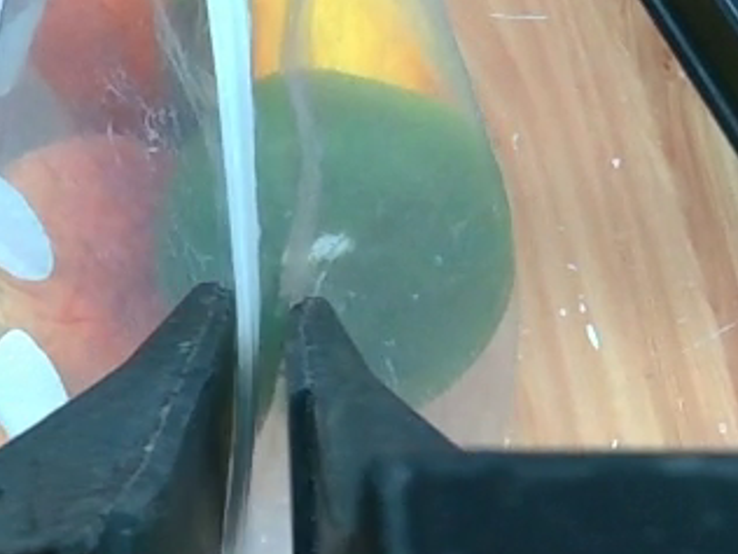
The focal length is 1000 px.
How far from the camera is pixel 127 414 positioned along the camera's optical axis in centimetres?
9.5

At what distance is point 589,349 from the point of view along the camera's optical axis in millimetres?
366

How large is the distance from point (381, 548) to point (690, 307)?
0.362m

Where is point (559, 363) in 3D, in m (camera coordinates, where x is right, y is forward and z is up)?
(0.066, 0.363, -0.030)

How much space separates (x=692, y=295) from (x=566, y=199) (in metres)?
0.057

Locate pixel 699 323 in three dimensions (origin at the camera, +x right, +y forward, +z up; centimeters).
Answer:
(11.9, 37.5, -1.6)

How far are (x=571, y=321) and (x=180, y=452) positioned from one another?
0.293m

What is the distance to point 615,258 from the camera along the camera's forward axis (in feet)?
1.240

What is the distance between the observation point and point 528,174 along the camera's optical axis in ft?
1.256

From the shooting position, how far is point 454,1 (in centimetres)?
40.0

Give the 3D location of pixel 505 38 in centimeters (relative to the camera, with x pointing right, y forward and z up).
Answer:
(5.4, 39.9, 9.6)

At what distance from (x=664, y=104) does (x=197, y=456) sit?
13.50 inches

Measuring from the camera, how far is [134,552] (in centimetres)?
6.5

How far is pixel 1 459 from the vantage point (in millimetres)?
85

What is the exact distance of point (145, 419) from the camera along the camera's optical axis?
3.70 inches

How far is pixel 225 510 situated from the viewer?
12.5 centimetres

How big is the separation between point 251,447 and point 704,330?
0.928ft
